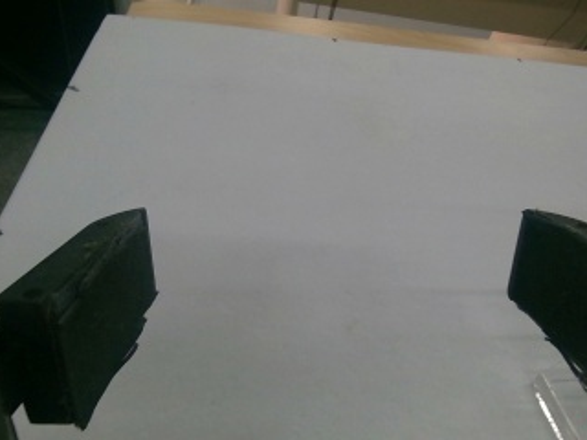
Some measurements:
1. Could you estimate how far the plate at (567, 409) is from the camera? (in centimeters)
15.8
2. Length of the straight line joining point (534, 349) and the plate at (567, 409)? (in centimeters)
2.6
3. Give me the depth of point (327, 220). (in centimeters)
21.1
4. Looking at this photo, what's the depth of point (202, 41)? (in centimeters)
33.0
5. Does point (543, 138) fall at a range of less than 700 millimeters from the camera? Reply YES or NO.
YES
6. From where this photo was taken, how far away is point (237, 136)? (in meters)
0.248
